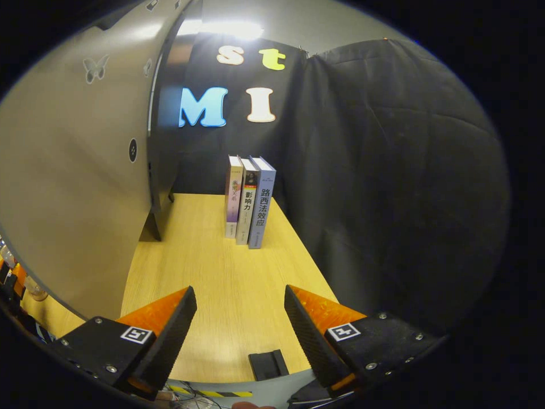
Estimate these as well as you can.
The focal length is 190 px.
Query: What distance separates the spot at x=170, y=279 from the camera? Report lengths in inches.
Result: 12.8 in
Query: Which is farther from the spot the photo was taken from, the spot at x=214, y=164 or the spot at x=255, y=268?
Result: The spot at x=214, y=164
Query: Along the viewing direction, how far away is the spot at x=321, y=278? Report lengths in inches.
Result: 17.0 in
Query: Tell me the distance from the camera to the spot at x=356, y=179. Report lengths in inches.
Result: 28.9 in
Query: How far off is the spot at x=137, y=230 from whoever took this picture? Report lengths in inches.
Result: 9.7 in
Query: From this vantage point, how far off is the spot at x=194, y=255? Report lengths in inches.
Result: 16.2 in
